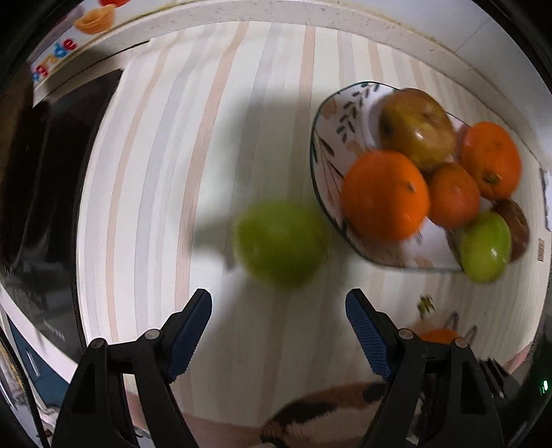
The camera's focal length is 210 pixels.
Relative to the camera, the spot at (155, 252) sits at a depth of 15.8 centimetres.
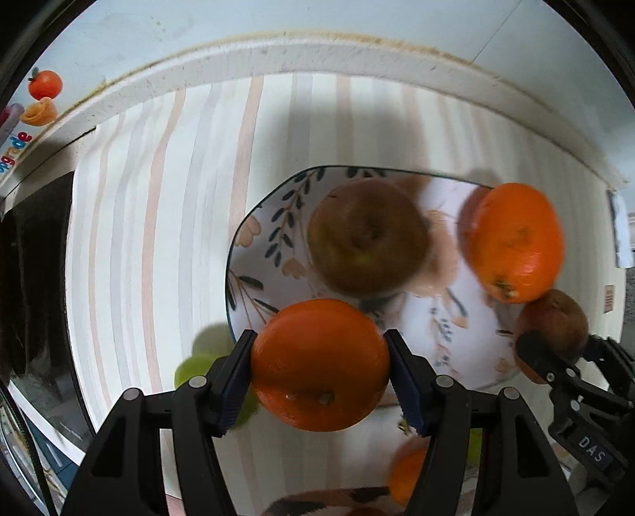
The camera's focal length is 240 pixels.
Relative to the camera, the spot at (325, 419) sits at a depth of 8.5 centimetres.
